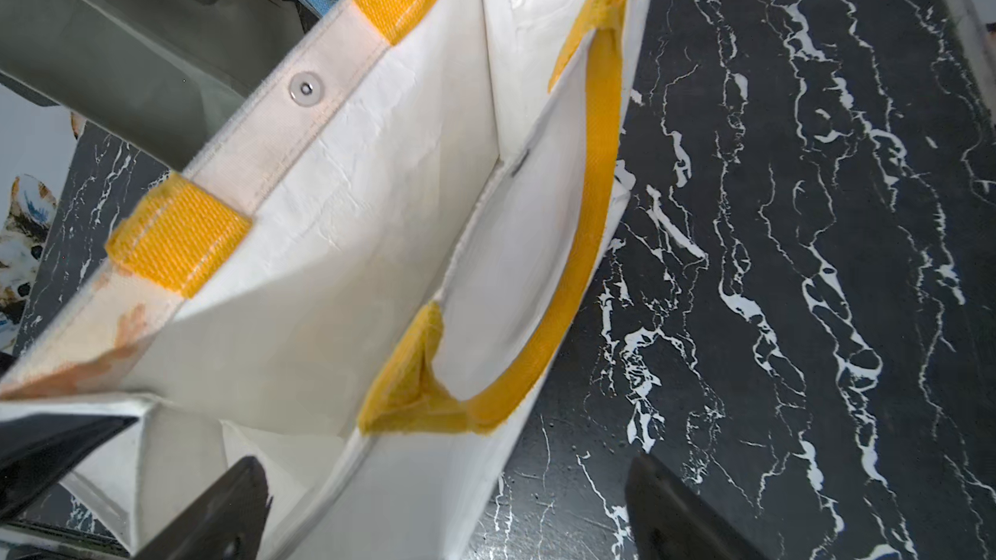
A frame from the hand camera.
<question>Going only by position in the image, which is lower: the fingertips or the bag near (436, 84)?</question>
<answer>The fingertips.</answer>
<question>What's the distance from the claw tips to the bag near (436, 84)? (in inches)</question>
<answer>Roughly 7.0 in.</answer>
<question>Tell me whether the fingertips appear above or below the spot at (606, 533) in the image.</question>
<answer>Above.</answer>
